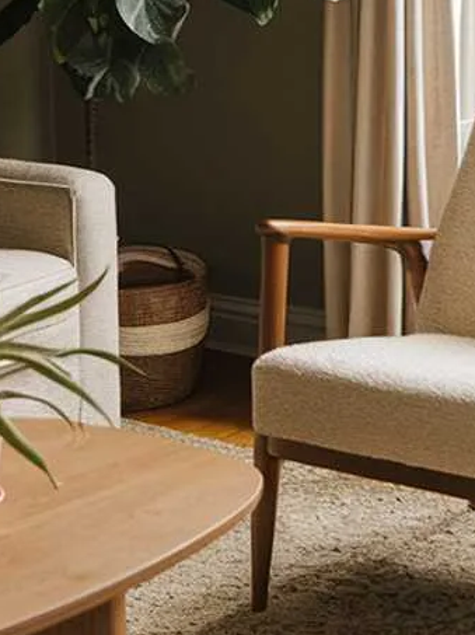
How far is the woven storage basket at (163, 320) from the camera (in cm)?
460.2
